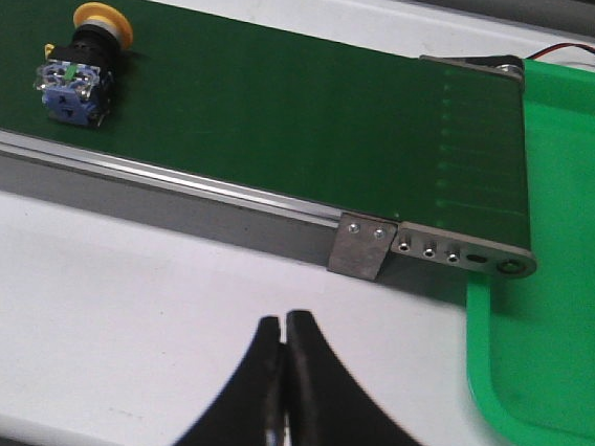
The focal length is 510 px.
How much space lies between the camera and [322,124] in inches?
13.34

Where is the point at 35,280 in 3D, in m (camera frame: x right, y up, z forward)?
(-0.171, -0.037, 0.333)

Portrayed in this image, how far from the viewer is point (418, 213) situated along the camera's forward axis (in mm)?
307

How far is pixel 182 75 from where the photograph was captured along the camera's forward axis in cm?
35.0

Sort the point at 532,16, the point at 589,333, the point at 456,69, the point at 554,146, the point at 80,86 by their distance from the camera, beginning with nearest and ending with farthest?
the point at 80,86, the point at 589,333, the point at 456,69, the point at 554,146, the point at 532,16

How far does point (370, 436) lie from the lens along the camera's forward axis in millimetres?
68

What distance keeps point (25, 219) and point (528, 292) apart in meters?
0.35

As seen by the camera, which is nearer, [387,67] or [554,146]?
[387,67]

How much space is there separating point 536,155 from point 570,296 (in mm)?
130

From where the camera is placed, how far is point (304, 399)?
0.261 ft

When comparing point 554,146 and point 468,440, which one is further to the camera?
point 554,146

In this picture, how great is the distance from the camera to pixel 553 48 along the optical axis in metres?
0.49

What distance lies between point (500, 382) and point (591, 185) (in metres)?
0.20

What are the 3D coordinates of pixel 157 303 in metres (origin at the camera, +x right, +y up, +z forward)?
(-0.091, -0.052, 0.334)

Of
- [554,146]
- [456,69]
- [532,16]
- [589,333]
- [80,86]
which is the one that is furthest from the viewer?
[532,16]

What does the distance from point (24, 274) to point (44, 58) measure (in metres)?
0.15

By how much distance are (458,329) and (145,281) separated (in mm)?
209

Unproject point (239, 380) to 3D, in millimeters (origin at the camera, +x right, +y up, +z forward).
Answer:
(-9, -26, 84)

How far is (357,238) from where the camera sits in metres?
0.32

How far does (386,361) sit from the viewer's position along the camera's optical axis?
329 mm

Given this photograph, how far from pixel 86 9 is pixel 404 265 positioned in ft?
0.90

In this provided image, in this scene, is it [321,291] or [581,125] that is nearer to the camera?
[321,291]

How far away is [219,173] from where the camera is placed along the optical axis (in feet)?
1.01
